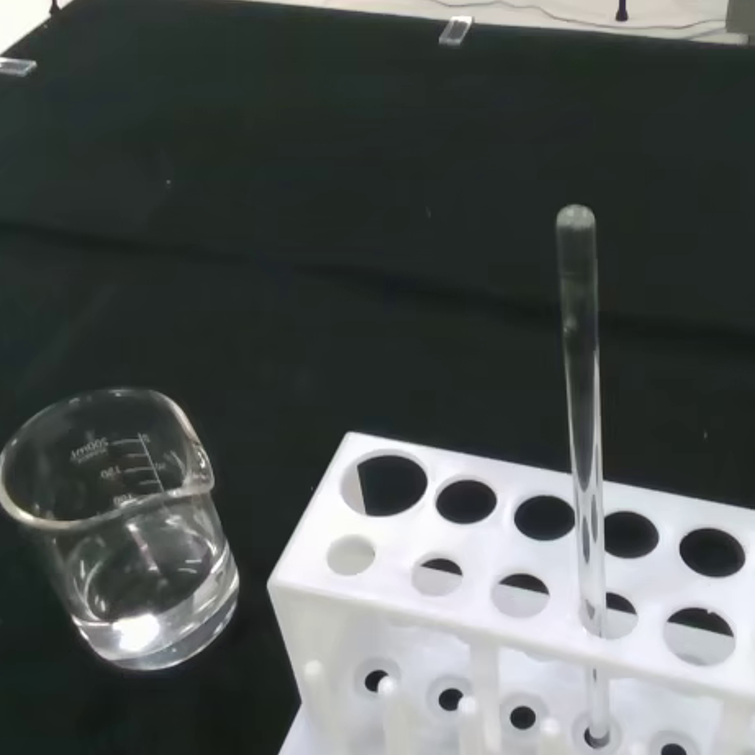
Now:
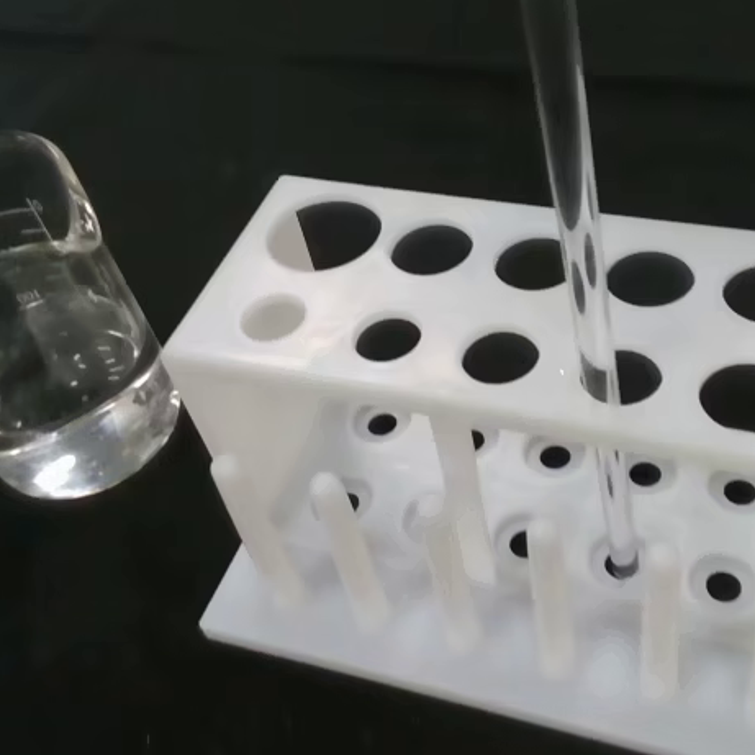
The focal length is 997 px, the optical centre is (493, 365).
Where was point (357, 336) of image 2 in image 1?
[414, 573]
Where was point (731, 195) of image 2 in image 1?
[679, 418]
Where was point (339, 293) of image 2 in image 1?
[399, 537]
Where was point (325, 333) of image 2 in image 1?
[390, 570]
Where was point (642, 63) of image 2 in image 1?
[608, 293]
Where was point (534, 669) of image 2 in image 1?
out of view
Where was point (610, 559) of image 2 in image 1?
[588, 731]
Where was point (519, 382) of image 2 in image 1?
[536, 617]
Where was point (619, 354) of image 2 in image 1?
[608, 596]
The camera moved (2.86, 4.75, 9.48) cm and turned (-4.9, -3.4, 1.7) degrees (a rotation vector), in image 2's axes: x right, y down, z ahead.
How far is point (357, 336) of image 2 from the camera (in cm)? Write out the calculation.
In image 1: (414, 573)
Lens distortion: small
With the camera's turn undone = (414, 573) rotated by (4.9, 3.4, -1.7) degrees = (479, 486)
Parallax in y = 486 - 336 = 150 px
Pixels from centre = 486 - 365 = 121 px
Depth = (focal length * move down - pixels from centre * move ahead) / parallax = (997 * 4.75 - 121 * 9.48) / 150 = (4735.75 - 1147.08) / 150 = 3588.67 / 150 = 23.9 cm
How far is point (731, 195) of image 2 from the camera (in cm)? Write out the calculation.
In image 1: (679, 418)
Lens distortion: small
With the camera's turn undone = (679, 418) rotated by (4.9, 3.4, -1.7) degrees = (741, 326)
Parallax in y = 326 - 195 = 131 px
Pixels from centre = 326 - 365 = -39 px
Depth = (focal length * move down - pixels from centre * move ahead) / parallax = (997 * 4.75 - (-39) * 9.48) / 131 = (4735.75 - (-369.72)) / 131 = 5105.47 / 131 = 39.0 cm
